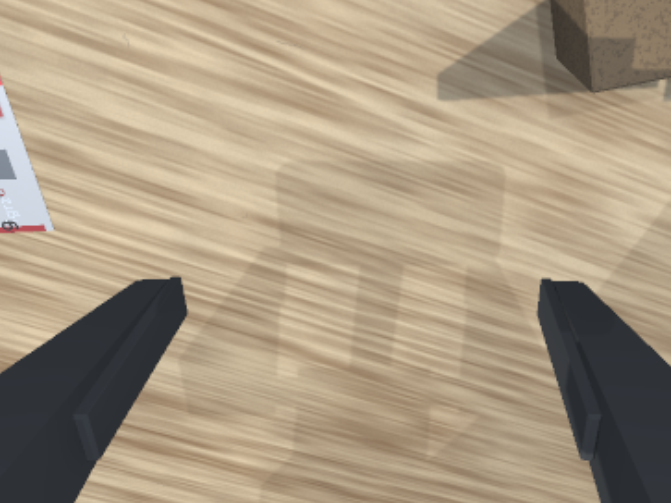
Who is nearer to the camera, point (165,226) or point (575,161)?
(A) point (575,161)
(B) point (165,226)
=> (A) point (575,161)
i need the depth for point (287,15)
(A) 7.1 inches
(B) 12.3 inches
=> (A) 7.1 inches
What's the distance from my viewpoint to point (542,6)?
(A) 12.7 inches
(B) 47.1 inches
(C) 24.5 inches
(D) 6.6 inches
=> (D) 6.6 inches
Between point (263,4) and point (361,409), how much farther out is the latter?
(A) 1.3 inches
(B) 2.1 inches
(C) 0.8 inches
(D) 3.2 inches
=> (D) 3.2 inches
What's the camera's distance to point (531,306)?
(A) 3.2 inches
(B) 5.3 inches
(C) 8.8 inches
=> (C) 8.8 inches
